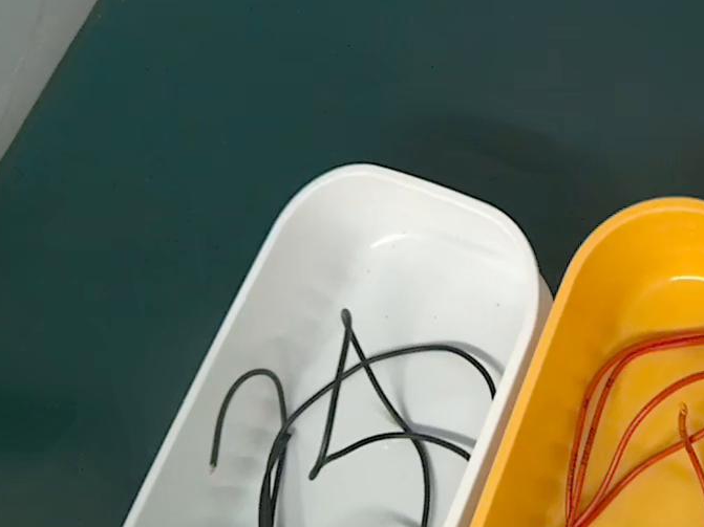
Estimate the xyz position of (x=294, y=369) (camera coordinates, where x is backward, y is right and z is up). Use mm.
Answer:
(-443, -27, -56)

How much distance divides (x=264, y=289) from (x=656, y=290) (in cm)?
21.0

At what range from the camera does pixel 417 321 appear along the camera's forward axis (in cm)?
41.5

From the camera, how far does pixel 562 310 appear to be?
30.3 centimetres

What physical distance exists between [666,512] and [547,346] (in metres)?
0.10

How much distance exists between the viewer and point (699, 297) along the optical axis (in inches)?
12.67

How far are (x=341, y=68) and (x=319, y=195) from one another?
0.15m

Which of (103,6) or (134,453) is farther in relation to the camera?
(103,6)

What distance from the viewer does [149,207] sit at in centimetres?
57.7

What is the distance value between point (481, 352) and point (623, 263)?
0.10 metres

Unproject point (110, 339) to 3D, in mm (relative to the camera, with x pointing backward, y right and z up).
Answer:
(-554, -153, -45)

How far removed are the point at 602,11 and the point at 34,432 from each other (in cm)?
46.1

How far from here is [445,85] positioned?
0.46 m

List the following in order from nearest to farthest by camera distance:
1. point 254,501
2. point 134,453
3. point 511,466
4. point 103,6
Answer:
point 511,466 < point 254,501 < point 134,453 < point 103,6

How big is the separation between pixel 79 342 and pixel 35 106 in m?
0.23

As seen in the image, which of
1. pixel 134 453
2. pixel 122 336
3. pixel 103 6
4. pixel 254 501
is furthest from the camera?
pixel 103 6

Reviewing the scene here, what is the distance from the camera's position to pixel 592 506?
0.33 meters

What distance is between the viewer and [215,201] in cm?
54.1

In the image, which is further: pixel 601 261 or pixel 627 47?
pixel 627 47

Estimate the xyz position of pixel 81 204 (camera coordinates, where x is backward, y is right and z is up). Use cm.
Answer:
(-62.0, -19.6, 4.7)

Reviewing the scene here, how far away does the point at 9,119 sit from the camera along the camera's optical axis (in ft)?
2.38

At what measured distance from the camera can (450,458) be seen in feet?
1.25
